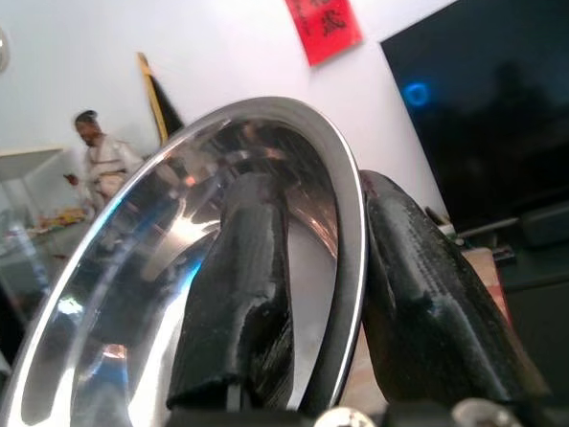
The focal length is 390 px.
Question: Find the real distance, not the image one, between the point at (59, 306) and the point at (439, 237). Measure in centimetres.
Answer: 16.3

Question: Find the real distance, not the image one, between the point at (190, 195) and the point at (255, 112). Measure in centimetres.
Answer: 6.4

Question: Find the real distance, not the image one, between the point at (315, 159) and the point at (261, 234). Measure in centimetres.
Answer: 4.4

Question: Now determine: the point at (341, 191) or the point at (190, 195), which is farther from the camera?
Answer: point at (190, 195)

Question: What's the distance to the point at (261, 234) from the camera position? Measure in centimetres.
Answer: 6.9

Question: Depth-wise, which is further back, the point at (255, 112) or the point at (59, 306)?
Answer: point at (59, 306)

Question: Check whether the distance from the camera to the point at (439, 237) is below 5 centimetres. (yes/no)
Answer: no

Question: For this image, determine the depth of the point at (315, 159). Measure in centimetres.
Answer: 10.6

